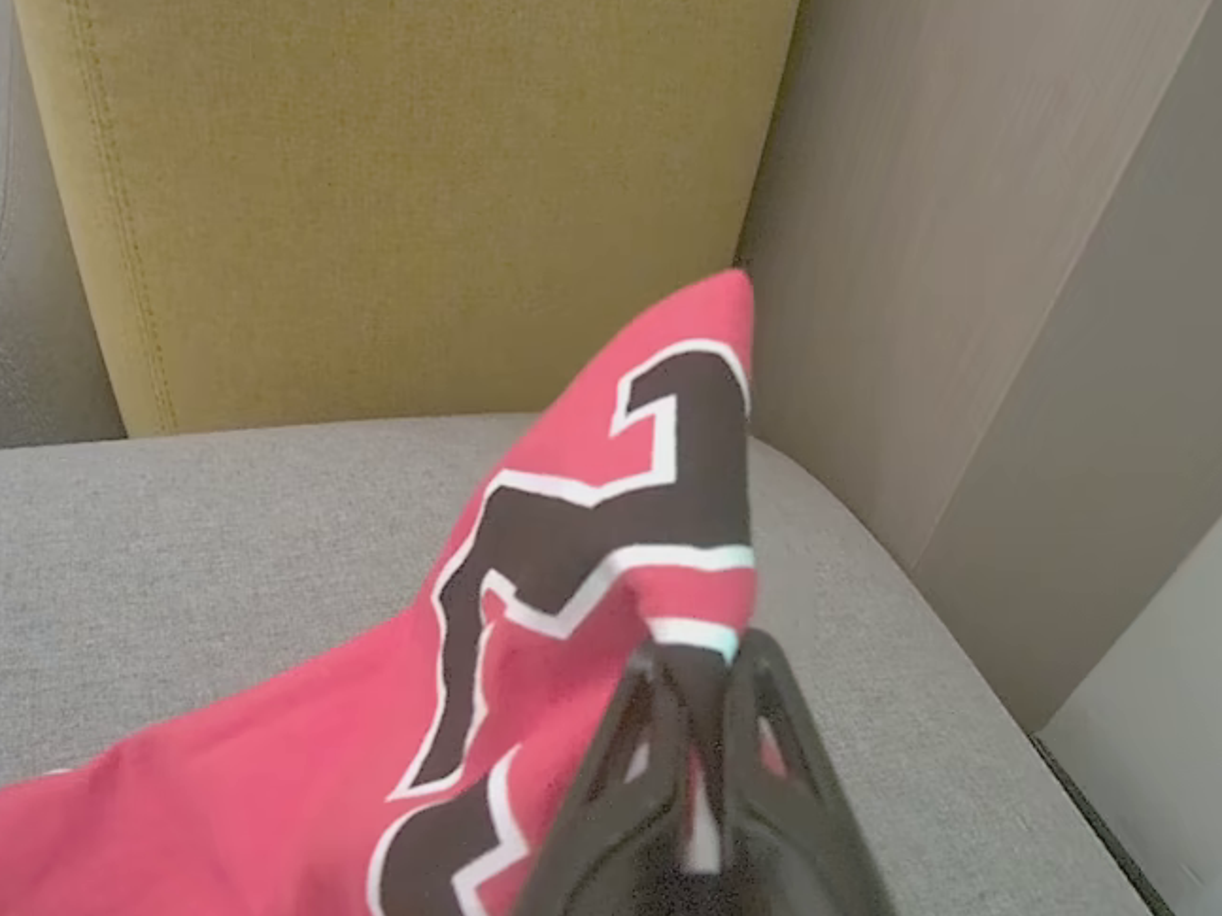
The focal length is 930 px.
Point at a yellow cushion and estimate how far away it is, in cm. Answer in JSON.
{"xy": [403, 51], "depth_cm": 34.2}
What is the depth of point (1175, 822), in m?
0.595
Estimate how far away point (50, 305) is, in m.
0.453
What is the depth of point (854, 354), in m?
0.454
